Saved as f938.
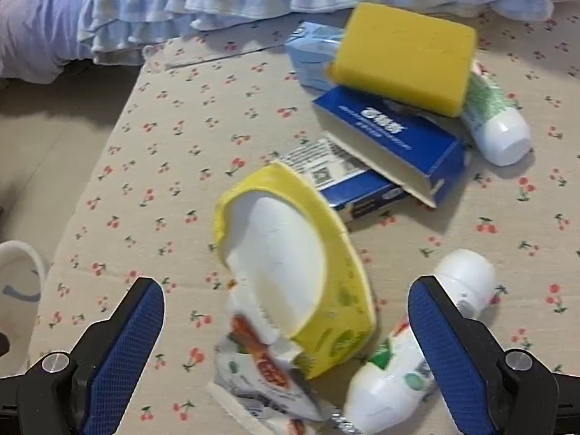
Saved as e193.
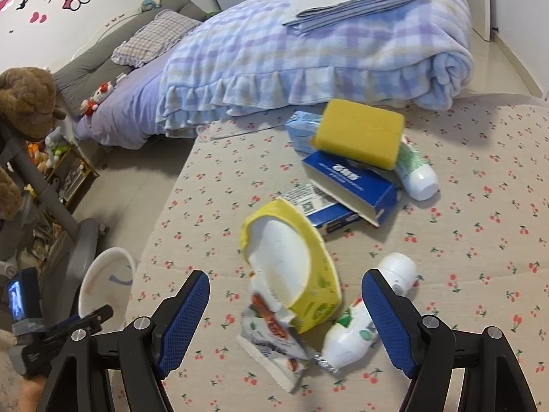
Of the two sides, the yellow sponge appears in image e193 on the right.
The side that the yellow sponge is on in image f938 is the right.
